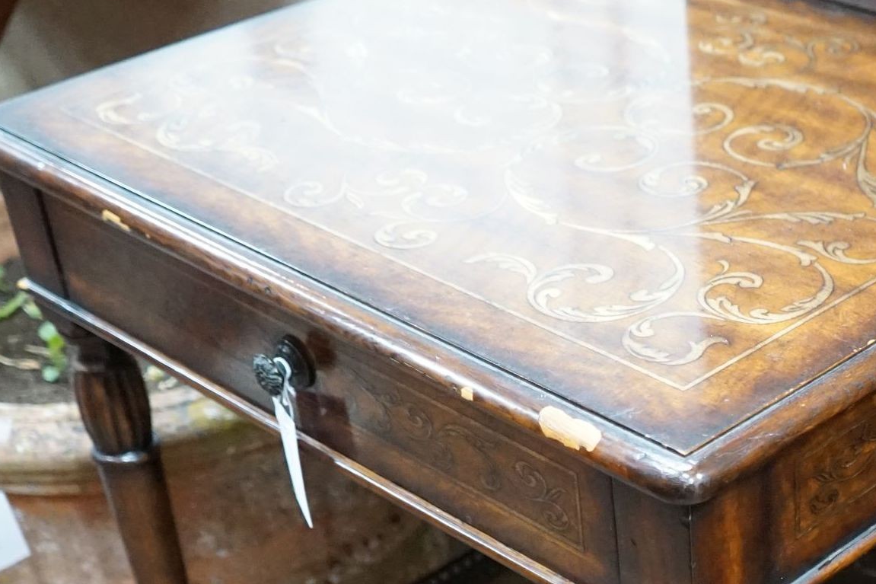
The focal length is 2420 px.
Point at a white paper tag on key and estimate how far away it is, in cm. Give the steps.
Position in the image: (291, 448)
Edges: (284, 382), (310, 529)
Span in the image = √((310 - 284)² + (529 - 382)²) = 149 px
True span ≈ 8.4 cm
Distance from the camera = focal length × true span / span in the image = 2420 × 8.4 / 149 = 136.4 cm
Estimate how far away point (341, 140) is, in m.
1.419
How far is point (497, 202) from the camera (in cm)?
134.4
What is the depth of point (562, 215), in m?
1.323
